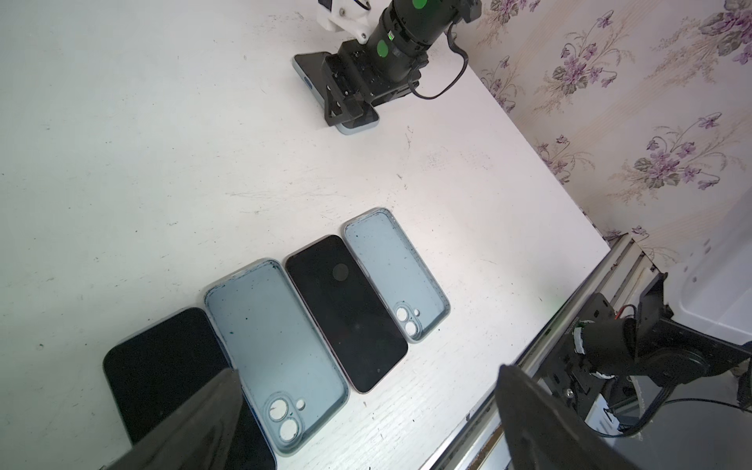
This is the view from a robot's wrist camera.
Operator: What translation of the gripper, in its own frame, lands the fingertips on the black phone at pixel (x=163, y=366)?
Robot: left: 161 mm, then down: 93 mm, then forward: 81 mm
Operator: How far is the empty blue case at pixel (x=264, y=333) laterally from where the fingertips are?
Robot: left: 96 mm
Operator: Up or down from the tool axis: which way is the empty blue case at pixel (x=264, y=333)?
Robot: down
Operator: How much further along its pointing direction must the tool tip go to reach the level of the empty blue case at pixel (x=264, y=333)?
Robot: 119 mm
